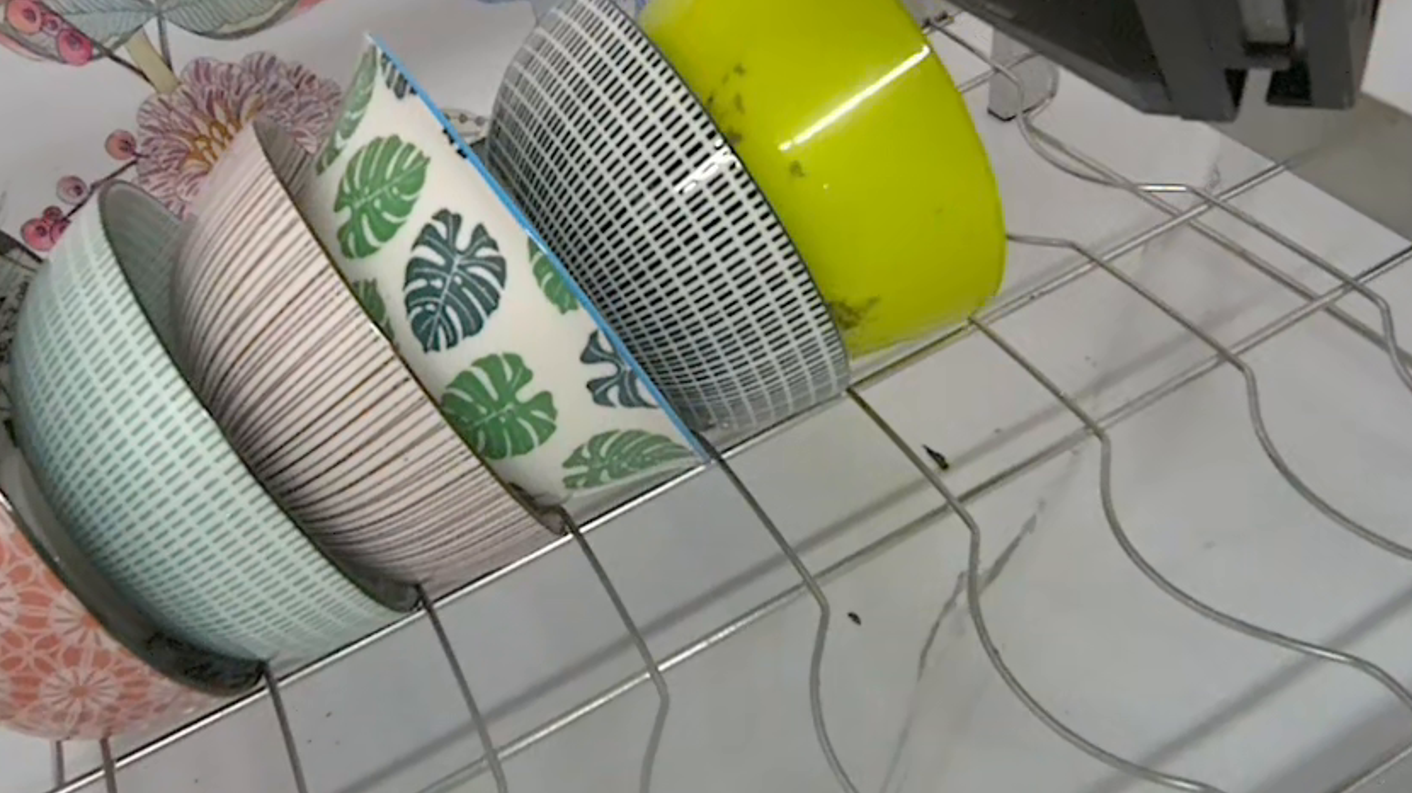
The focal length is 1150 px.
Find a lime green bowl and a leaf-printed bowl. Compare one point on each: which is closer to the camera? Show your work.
Lime green bowl: pixel (781, 28), depth ≈ 24.5 cm
Leaf-printed bowl: pixel (509, 346), depth ≈ 22.3 cm
Compare the depths: 22.3 < 24.5
Closer to the camera: leaf-printed bowl
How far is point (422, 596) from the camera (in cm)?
25.4
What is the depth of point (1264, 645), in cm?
26.2
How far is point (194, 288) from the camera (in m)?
0.230
